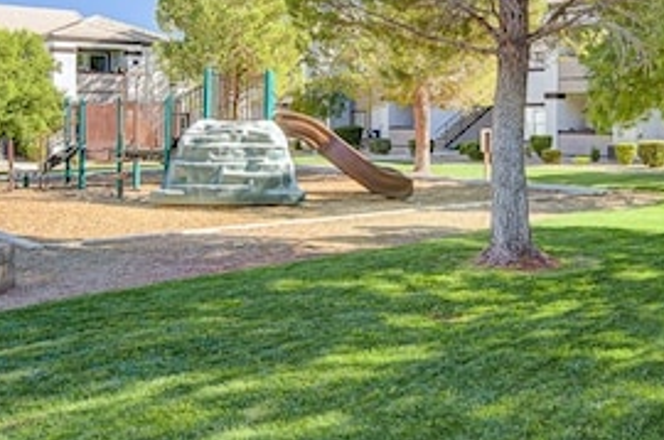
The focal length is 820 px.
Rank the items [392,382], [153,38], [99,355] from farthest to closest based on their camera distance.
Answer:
[153,38], [99,355], [392,382]

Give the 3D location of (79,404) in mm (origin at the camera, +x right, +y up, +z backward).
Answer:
(-1401, -1032, -5207)

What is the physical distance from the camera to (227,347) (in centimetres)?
631

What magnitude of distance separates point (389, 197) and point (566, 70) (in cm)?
2374

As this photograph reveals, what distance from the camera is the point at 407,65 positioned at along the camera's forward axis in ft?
79.1

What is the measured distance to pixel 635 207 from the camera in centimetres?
1610

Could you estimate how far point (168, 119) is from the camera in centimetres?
2048

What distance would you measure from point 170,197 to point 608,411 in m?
14.8

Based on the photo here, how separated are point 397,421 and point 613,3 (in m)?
6.30

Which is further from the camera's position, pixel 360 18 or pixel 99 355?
pixel 360 18

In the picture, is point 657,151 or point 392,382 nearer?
point 392,382

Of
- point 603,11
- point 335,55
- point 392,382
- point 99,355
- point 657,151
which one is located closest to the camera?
point 392,382

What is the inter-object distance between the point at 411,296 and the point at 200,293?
207 cm

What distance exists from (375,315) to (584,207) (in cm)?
1048

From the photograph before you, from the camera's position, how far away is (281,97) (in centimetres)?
3172

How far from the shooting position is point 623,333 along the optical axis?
615cm

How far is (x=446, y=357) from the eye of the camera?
5765mm

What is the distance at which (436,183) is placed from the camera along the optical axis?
2398cm

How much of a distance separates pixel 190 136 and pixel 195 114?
296 inches

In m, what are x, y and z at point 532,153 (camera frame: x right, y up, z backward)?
(9.87, 3.23, -39.17)

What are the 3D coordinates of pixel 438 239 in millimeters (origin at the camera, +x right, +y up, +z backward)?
(1591, -282, -12013)

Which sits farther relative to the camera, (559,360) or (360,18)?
(360,18)

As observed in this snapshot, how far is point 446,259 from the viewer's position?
32.9 feet
